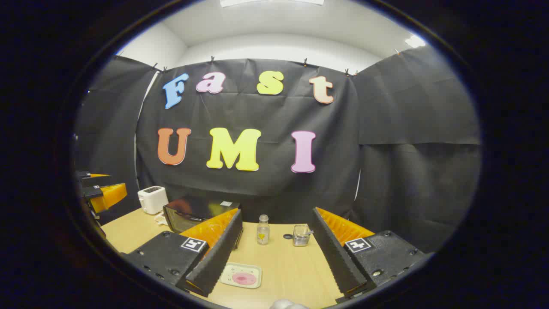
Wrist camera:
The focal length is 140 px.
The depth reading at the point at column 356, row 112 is 833 millimeters.
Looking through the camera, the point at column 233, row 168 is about 817 millimeters away.
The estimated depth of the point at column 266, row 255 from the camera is 445 millimeters.
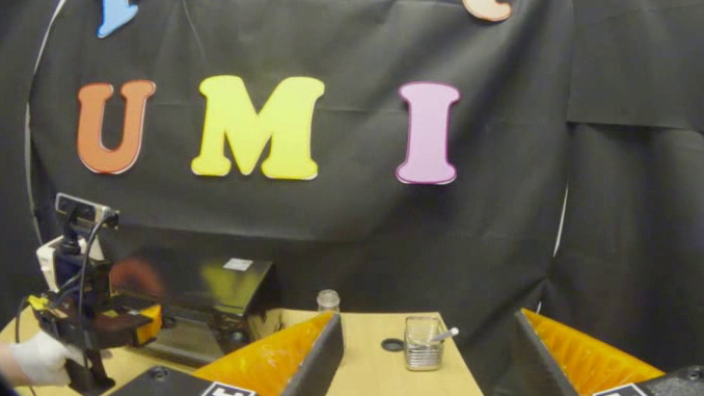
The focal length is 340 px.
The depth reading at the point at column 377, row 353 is 622 millimeters.
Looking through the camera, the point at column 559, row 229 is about 804 millimeters away.
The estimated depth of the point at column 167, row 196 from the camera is 825 millimeters.
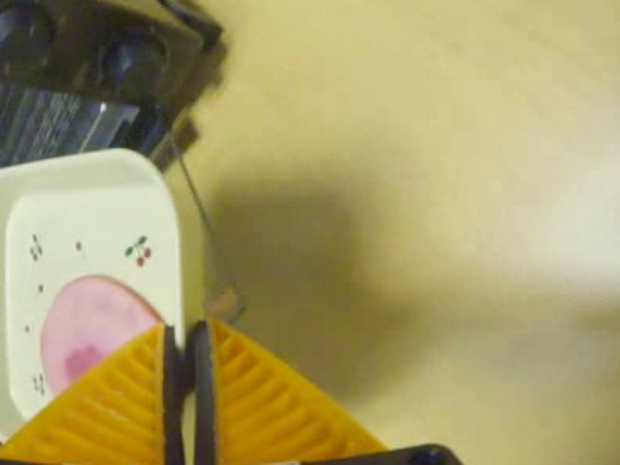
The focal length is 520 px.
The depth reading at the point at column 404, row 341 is 248 millimeters.
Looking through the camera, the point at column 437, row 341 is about 237 millimeters away.
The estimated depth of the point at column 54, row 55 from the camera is 229 millimeters.
